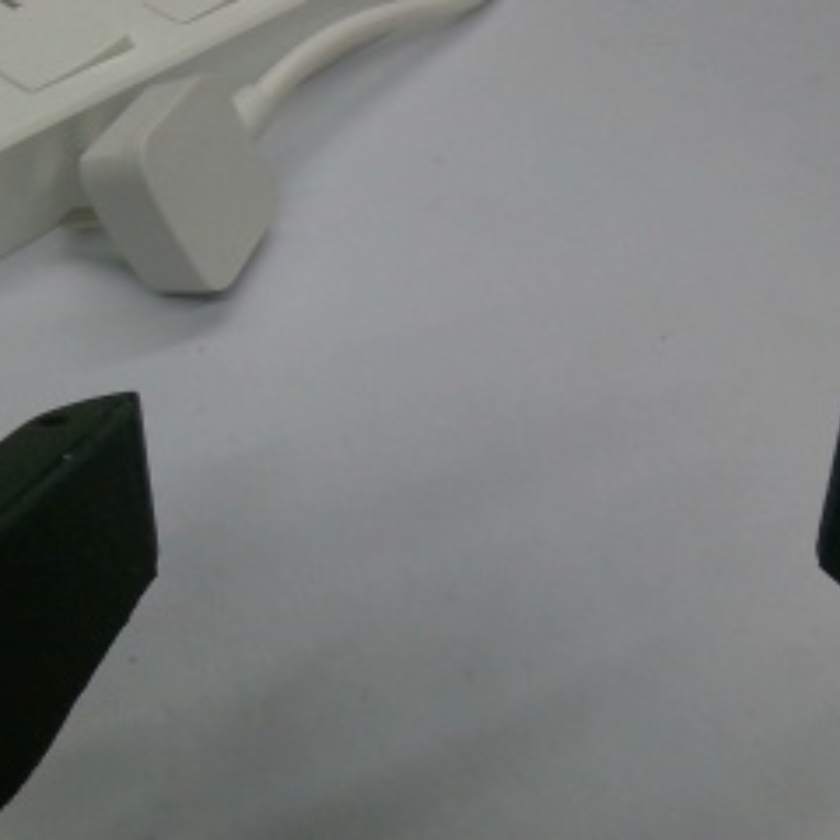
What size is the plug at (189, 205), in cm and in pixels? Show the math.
Actual size ≈ 4.0 cm
Opposite edges: (141, 100), (227, 287)
Size in pixels = √((227 - 141)² + (287 - 100)²) = 206 px
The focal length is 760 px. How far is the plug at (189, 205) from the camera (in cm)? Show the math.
Distance from the camera = focal length × actual size / size in pixels = 760 × 4.0 / 206 = 14.8 cm
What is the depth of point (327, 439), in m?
0.151
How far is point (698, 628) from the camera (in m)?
0.140
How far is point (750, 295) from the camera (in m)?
0.198
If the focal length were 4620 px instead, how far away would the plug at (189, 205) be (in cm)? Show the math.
Distance from the camera = focal length × actual size / size in pixels = 4620 × 4.0 / 206 = 89.7 cm
